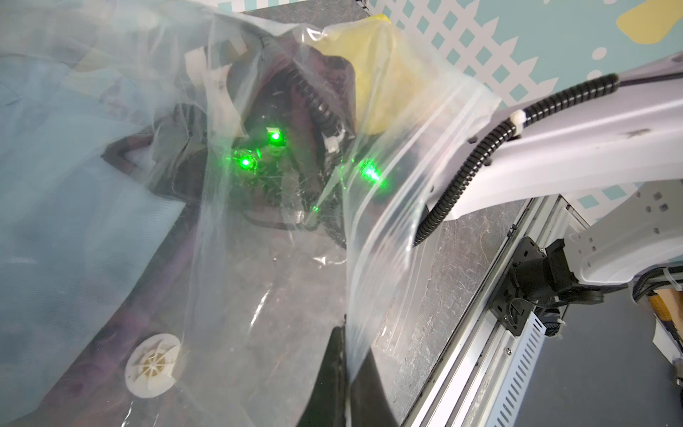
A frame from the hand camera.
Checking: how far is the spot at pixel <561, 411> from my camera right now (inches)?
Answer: Roughly 15.3 in from the viewpoint.
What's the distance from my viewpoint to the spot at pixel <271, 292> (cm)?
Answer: The camera is 31.9 cm from the spot at pixel <271, 292>.
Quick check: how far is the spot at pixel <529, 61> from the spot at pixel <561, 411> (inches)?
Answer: Just about 25.1 in.
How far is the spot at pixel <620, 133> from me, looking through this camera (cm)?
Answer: 12.3 cm or so.
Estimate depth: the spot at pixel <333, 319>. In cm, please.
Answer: It's roughly 33.3 cm from the lens.
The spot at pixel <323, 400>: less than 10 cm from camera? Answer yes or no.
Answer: Yes
